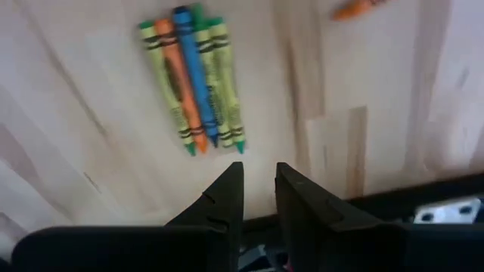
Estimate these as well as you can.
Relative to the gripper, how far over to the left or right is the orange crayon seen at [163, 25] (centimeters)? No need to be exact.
Left 5 centimeters.
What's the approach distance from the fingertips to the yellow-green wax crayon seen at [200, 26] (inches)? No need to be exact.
2 inches.
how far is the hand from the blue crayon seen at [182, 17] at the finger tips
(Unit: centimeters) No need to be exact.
9 centimeters.
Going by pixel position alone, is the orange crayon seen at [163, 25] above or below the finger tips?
Above.
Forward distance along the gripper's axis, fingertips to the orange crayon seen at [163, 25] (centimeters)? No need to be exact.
5 centimeters.
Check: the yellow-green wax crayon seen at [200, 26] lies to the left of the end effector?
Yep.
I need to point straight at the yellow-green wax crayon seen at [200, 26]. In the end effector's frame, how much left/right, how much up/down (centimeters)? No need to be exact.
Left 3 centimeters, up 6 centimeters.
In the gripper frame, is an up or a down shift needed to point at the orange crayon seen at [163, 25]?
Up.
